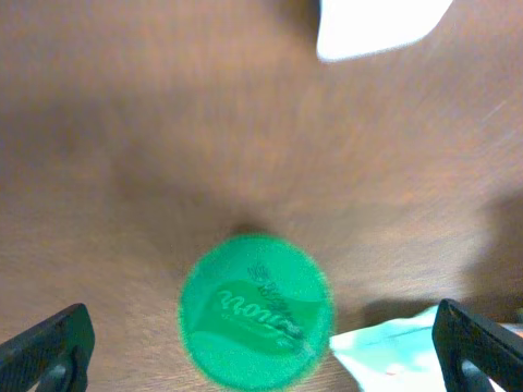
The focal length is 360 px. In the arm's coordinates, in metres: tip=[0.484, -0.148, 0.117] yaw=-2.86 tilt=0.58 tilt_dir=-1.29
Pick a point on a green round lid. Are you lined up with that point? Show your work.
Green round lid: pixel (256, 301)
Where the gripper would land: (263, 299)
Error right in the picture ≈ -0.003 m
Error up in the picture ≈ 0.000 m
Picture right, in the arm's axes = (cos(yaw), sin(yaw)) = (cos(-2.86), sin(-2.86)) = (-0.961, -0.278)
Picture up, in the arm's axes = (-sin(yaw), cos(yaw)) = (0.278, -0.961)
Move = error right · picture right + error up · picture up = -0.003 · (-0.961, -0.278) + 0.000 · (0.278, -0.961) = (0.003, 0.001) m
Target = tip + move = (0.484, -0.148) + (0.003, 0.001) = (0.487, -0.147) m
Distance to move = √(0.003² + 0.001²) = 0.003 m
Lined up (within 0.02 m)? 0.003 < 0.02, so yes
